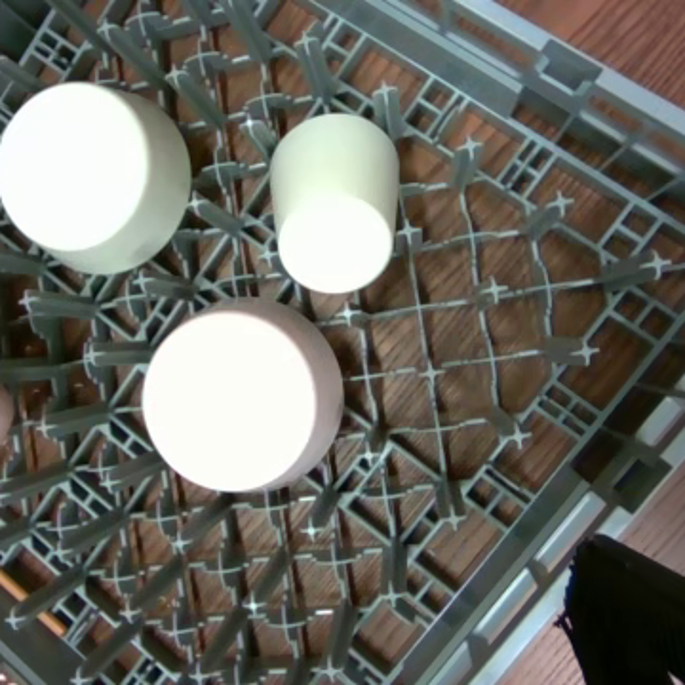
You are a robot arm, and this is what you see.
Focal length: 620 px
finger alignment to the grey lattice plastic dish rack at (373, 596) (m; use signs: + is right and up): (+0.064, -0.246)
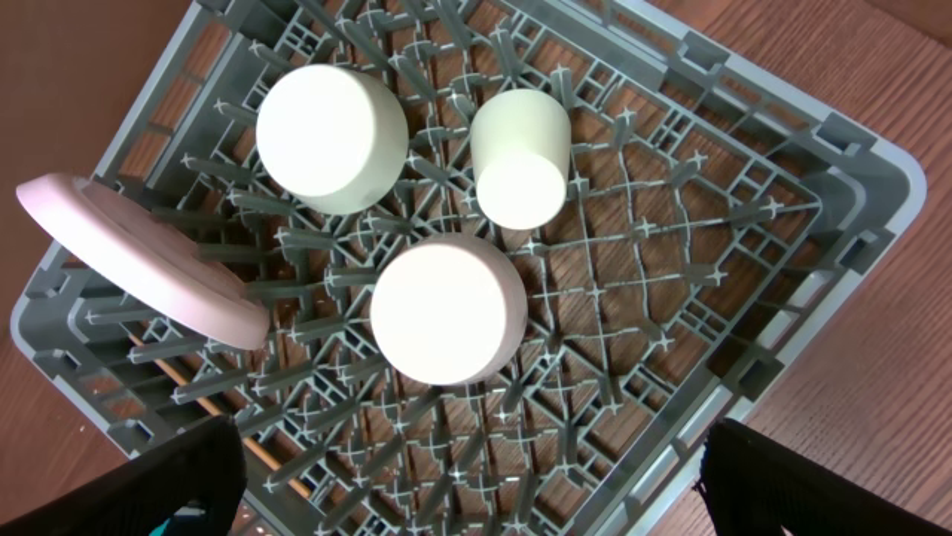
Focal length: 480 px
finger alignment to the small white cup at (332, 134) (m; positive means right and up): (-0.105, +0.012)
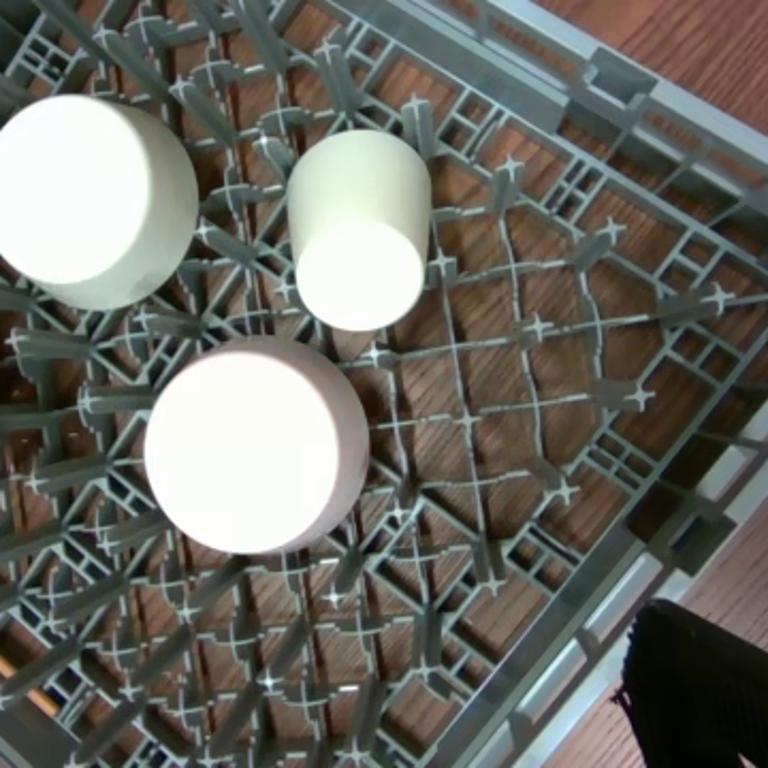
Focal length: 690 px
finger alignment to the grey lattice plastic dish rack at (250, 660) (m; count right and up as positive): (-0.028, -0.251)
